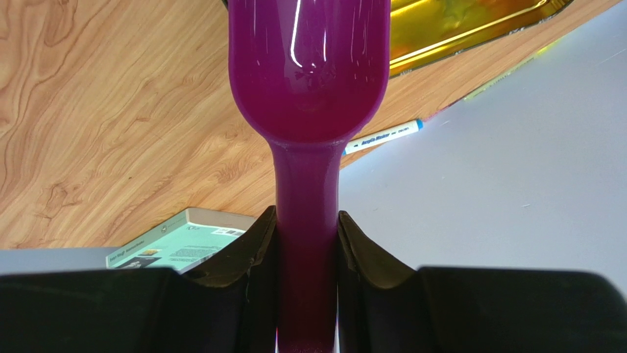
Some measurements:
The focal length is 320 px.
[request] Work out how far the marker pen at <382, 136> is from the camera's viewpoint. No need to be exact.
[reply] That's 36 centimeters.
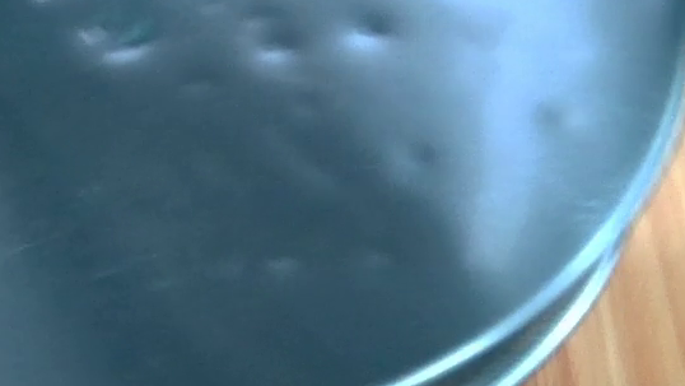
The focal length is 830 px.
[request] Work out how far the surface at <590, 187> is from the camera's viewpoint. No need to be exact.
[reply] That's 7 centimeters.
